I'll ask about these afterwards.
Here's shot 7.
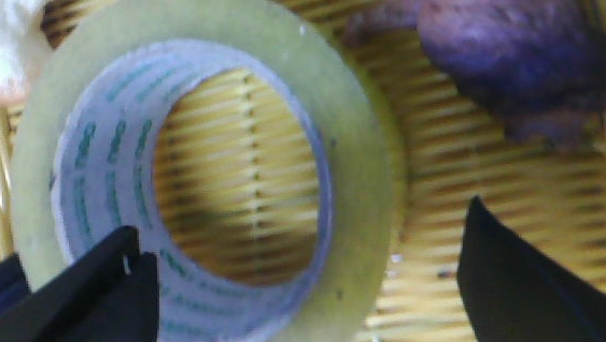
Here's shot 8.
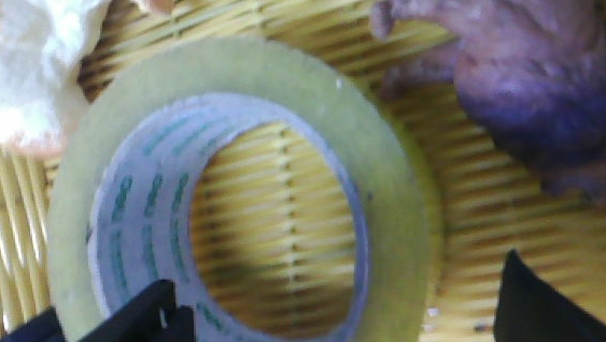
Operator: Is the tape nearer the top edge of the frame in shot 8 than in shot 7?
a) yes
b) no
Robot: b)
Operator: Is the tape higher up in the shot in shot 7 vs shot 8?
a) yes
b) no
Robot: a)
